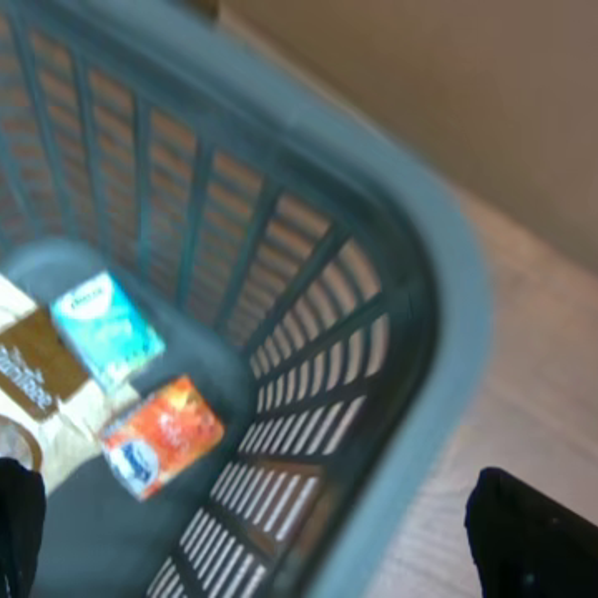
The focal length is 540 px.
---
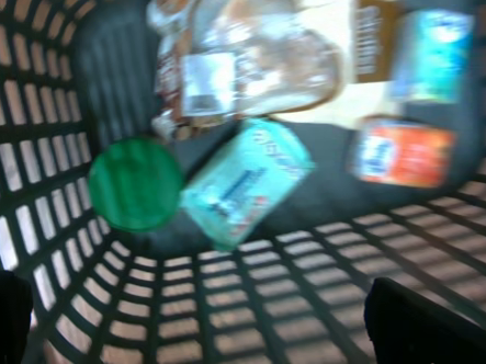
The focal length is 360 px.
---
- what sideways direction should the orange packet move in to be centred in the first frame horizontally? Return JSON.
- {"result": "right"}
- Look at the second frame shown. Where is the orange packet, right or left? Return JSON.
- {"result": "right"}
